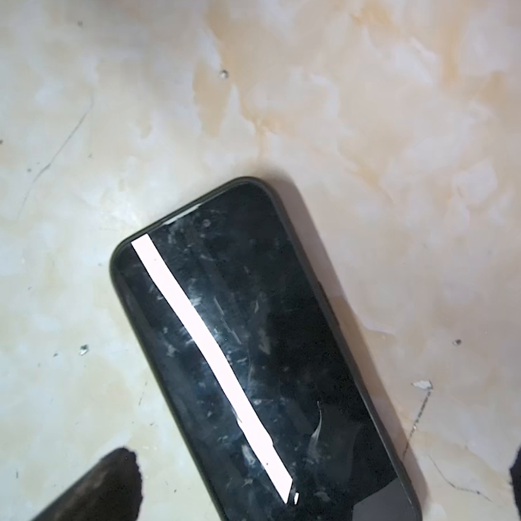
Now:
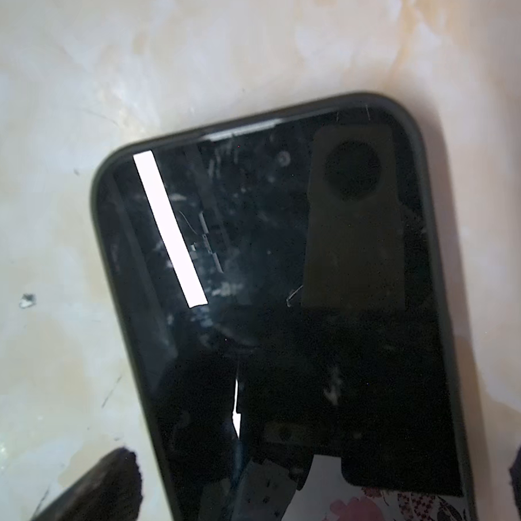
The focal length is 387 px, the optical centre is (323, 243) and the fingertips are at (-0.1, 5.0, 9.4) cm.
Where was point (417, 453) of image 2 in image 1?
[323, 367]
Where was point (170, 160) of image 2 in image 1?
[149, 239]
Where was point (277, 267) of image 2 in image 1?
[217, 282]
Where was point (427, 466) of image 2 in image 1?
[332, 377]
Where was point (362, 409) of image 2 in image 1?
[285, 352]
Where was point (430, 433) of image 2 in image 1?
[328, 357]
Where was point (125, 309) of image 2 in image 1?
[140, 332]
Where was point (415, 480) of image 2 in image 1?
[328, 388]
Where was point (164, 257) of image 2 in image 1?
[156, 294]
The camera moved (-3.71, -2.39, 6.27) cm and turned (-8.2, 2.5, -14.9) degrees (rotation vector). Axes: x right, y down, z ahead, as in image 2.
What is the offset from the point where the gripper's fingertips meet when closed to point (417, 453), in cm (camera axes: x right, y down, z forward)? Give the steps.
In image 1: (323, 367)
Lens distortion: small
With the camera's turn undone = (323, 367) rotated by (8.2, -2.5, 14.9) degrees = (283, 303)
Parallax in y = 303 − 453 = -150 px
Pixels from centre = 303 − 243 = 60 px
Depth = (focal length × move down − pixels from centre × move ahead) ÷ parallax = (387 × (-2.39) − 60 × 6.27) ÷ (-150) = (-924.93 − 376.2) ÷ (-150) = -1301.13 ÷ (-150) = 8.7 cm
Right of the camera ≈ 2.1 cm
Down from the camera ≈ 4.4 cm
Offset = (right, down, depth) − fingertips = (2.1, 4.4, 8.7) − (-0.1, 5.0, 9.4) = (2.2, -0.6, -0.7) cm
Between the fingers? maybe
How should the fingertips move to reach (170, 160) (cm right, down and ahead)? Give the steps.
In image 1: (149, 239)
Lens distortion: small
With the camera's turn undone = (149, 239) rotated by (8.2, -2.5, 14.9) degrees = (139, 134)
Parallax in x = 139 − 170 = -31 px
Pixels from centre = 139 − 323 = -184 px
Depth = (focal length × move right − pixels from centre × move ahead) ÷ parallax = (387 × (-3.71) − (-184) × 6.27) ÷ (-31) = (-1435.77 − (-1153.68)) ÷ (-31) = -282.09 ÷ (-31) = 9.1 cm
Right of the camera = (x − centre x) × depth ÷ focal length = (170 − 323) × 9.1 ÷ 387 = -3.6 cm
Down from the camera = (y − centre y) × depth ÷ focal length = (160 − 243) × 9.1 ÷ 387 = -2.0 cm
Offset = (right, down, depth) − fingertips = (-3.6, -2.0, 9.1) − (-0.1, 5.0, 9.4) = (-3.5, -7.0, -0.3) cm
Between the fingers? no
